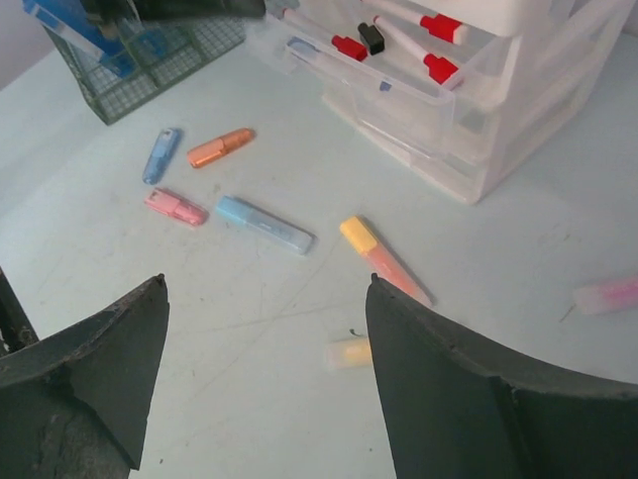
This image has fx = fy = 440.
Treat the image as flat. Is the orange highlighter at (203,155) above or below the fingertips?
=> Above.
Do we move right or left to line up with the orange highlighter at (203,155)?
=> Left.
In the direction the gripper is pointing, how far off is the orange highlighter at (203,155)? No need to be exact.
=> 0.34 m.
